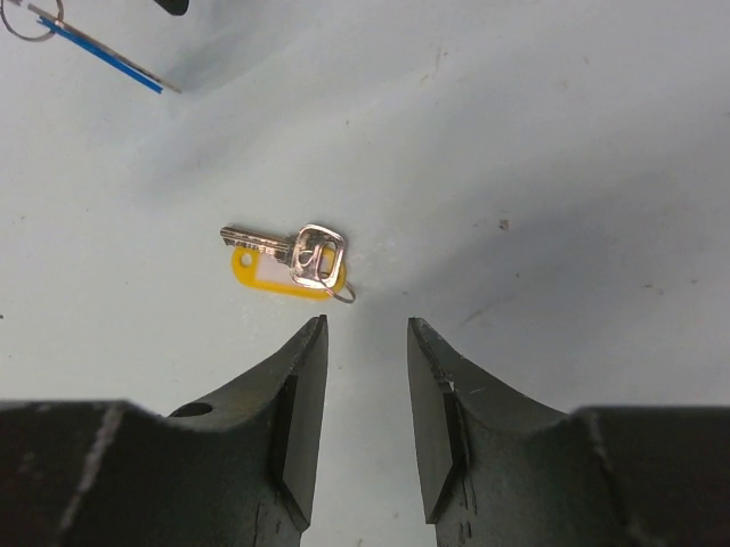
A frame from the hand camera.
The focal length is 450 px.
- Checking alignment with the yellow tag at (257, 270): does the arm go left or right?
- Left.
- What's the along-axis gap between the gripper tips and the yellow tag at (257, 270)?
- 4.0 centimeters.
